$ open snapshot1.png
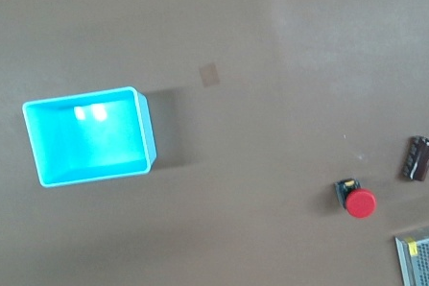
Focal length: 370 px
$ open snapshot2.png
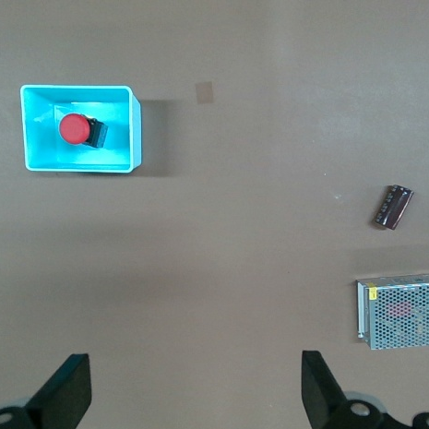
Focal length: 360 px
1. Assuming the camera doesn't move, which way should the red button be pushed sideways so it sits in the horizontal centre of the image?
Right.
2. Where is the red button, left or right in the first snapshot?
Right.
